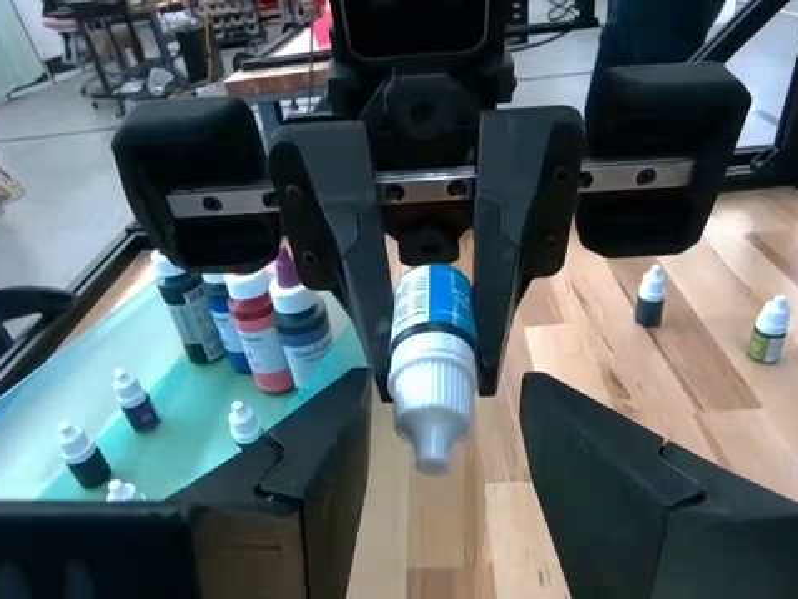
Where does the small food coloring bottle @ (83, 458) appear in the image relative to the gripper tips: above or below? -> Below.
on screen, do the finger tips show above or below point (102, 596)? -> Above.
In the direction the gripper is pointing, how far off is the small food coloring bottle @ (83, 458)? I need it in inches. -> 6.9 in.
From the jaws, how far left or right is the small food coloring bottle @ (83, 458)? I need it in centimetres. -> 20.8 cm left.
